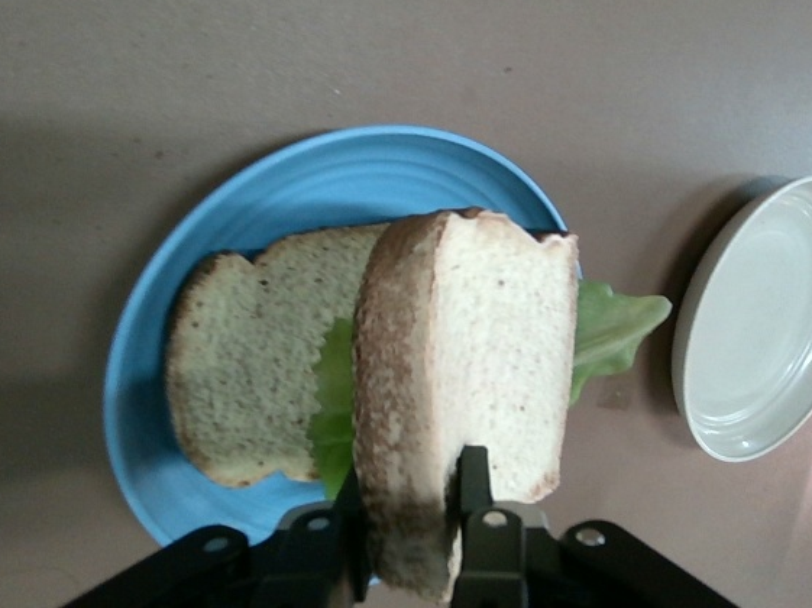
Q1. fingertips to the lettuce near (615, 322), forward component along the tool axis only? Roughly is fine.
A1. 7 cm forward.

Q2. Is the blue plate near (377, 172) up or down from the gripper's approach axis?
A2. The gripper should go up.

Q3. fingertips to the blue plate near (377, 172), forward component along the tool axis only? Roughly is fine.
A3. 6 cm forward.

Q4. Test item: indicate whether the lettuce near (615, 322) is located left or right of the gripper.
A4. Right for the lettuce near (615, 322).

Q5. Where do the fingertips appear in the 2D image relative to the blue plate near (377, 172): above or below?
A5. In the 2D image, the fingertips are below the blue plate near (377, 172).

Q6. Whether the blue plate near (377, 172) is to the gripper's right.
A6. no

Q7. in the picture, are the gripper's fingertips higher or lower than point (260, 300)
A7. In the picture, the gripper's fingertips appear lower than point (260, 300).

